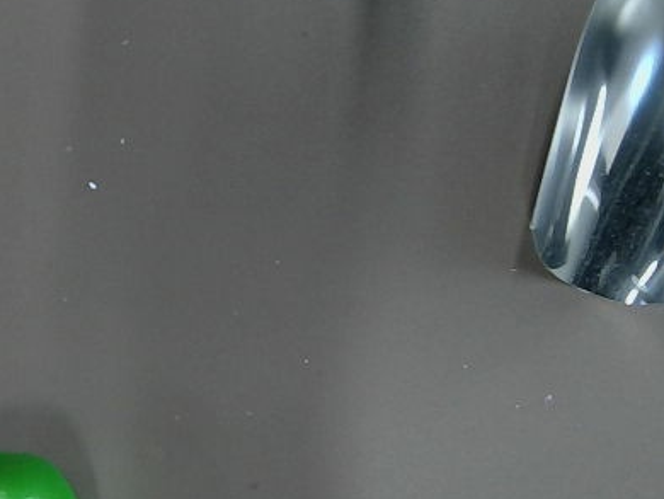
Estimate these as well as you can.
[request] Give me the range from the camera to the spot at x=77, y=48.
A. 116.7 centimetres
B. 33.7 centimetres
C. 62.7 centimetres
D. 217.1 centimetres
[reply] B. 33.7 centimetres
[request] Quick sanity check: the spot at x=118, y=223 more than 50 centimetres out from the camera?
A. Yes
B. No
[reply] B. No
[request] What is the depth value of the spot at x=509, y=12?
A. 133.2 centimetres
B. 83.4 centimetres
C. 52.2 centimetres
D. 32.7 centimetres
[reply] D. 32.7 centimetres
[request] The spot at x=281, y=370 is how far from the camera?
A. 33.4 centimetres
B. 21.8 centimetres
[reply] A. 33.4 centimetres
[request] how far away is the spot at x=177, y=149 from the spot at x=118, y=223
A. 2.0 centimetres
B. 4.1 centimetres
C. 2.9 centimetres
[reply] B. 4.1 centimetres
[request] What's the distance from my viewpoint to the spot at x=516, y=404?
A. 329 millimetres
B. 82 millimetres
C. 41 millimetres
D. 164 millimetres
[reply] A. 329 millimetres
